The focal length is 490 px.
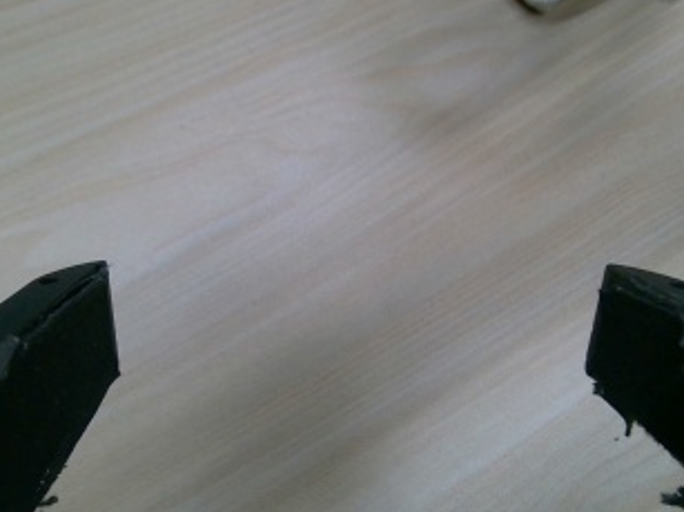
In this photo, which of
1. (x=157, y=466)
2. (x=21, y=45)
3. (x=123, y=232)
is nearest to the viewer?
(x=157, y=466)

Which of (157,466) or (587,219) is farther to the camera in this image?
(587,219)

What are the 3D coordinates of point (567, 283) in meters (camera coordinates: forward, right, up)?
(0.193, 0.087, -0.011)

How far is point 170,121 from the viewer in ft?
0.650

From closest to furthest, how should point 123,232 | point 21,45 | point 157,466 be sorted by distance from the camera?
point 157,466, point 123,232, point 21,45

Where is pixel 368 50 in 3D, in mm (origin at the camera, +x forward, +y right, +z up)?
(217, 12, 92)

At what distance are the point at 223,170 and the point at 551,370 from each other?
0.482ft

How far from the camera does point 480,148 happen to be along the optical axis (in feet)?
0.680

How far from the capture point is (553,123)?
214mm

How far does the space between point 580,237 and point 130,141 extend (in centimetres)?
18.7

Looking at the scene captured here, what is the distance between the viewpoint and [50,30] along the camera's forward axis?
20.6 cm

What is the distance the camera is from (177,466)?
0.527 ft

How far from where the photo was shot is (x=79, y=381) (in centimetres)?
7.6

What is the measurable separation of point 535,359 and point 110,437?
0.155 meters

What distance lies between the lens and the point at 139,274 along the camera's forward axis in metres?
0.178

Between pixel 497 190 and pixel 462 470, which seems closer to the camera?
pixel 462 470

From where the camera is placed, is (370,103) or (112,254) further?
(370,103)

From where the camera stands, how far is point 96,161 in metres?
0.190

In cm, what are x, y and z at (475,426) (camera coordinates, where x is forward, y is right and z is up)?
(17.4, 4.7, -6.0)

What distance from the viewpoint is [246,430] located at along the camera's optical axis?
0.166 m

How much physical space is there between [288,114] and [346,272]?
7.3 centimetres

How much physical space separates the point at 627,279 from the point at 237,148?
153 millimetres

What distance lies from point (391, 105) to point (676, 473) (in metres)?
0.173
